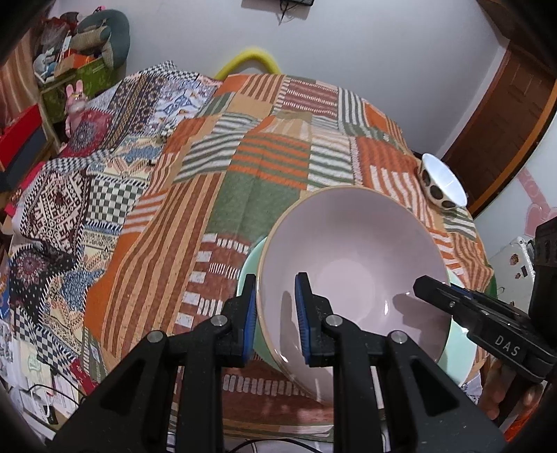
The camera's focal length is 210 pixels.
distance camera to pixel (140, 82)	0.525 meters
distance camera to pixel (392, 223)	0.165 meters
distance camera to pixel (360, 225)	0.168 meters
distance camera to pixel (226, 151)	0.324 meters
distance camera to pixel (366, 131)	0.525 meters
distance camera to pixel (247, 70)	1.159 meters
